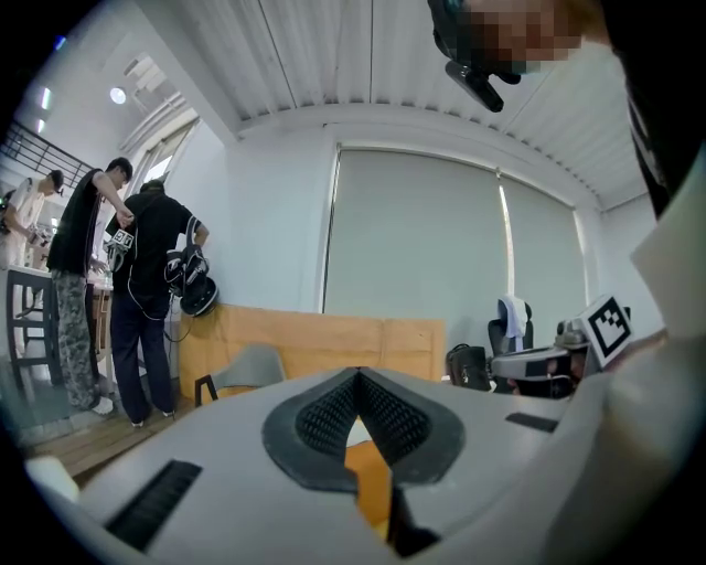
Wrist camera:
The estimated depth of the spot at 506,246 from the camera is 4.2 feet.
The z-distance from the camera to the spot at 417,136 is 4.0 feet.
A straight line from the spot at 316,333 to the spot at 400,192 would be 4.4 feet long.
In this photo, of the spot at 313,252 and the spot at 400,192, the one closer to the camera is the spot at 313,252.
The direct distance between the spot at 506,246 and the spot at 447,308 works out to 3.1 feet.
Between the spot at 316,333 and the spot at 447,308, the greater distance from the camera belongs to the spot at 447,308.
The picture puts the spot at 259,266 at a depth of 3.6 feet.
